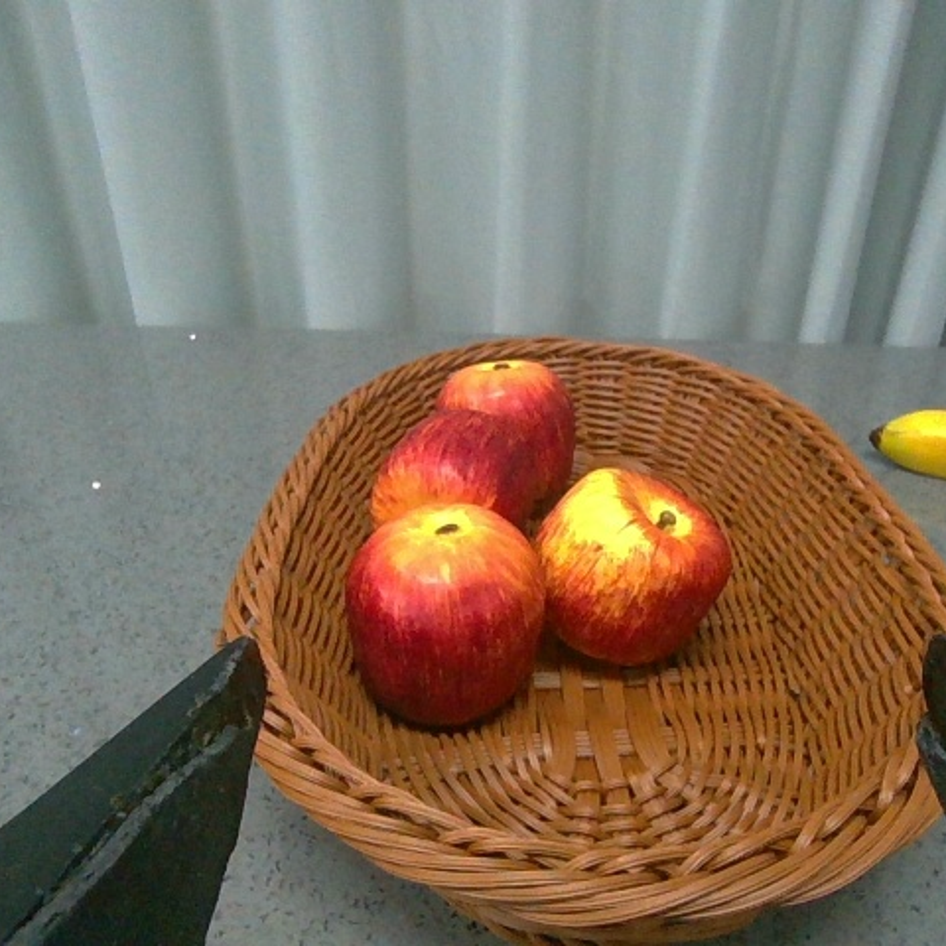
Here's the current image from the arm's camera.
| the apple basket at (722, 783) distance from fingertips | 17.1 centimeters. |
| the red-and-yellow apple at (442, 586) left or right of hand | Left. |
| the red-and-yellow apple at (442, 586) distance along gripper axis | 11.4 centimeters. |
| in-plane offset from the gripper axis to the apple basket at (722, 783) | Right: 5.8 centimeters, down: 13.5 centimeters. |
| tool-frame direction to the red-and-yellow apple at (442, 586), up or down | Down. |
